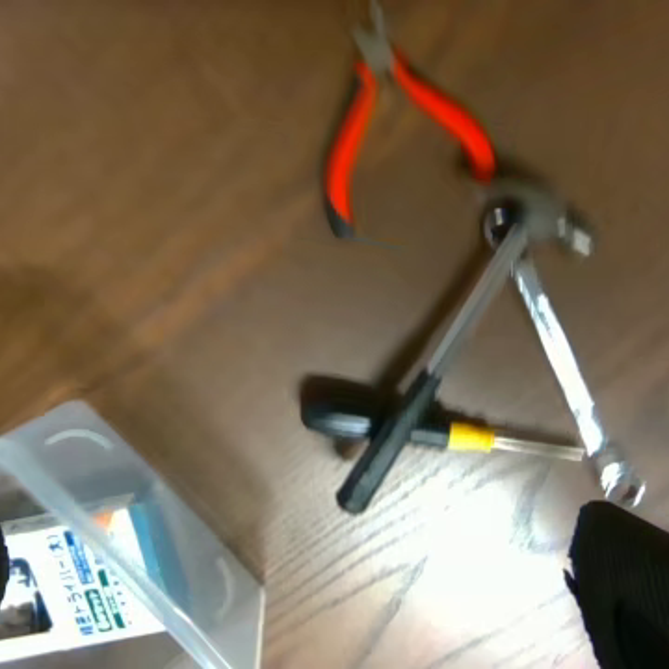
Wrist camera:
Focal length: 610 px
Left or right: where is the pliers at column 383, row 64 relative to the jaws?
right
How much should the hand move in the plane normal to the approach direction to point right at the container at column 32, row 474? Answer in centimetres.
left: 10.2 cm; down: 8.6 cm
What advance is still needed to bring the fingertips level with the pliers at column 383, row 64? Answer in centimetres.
24.5 cm
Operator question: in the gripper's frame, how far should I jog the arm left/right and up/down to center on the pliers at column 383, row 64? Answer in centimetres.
right: 5.0 cm; up: 6.8 cm
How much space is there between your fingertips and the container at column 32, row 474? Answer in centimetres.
18.6 cm
